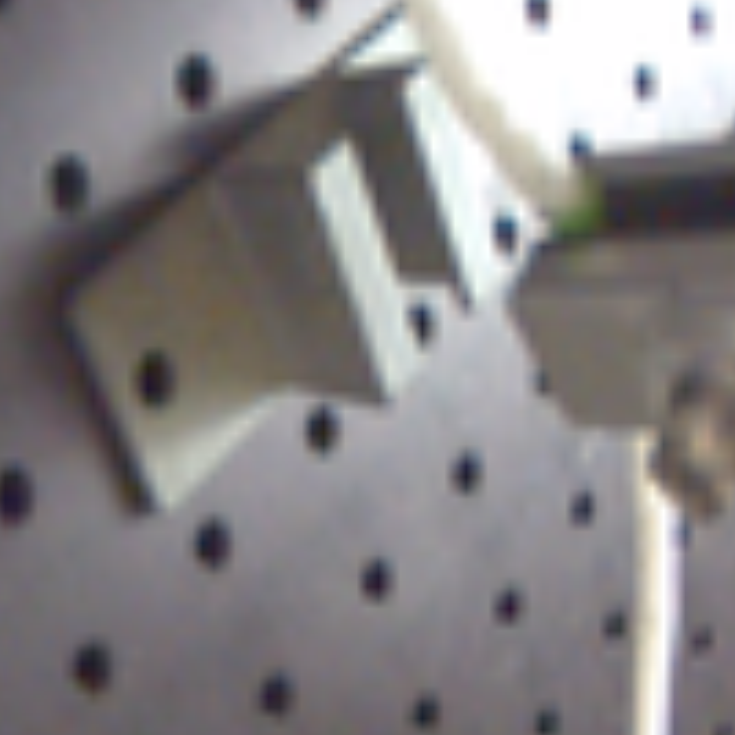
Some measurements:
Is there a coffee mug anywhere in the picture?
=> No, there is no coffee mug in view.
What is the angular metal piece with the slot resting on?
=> A grey surface dotted with holes
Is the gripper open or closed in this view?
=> Can't tell from this view
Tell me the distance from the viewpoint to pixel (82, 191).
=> about 16.7 centimetres
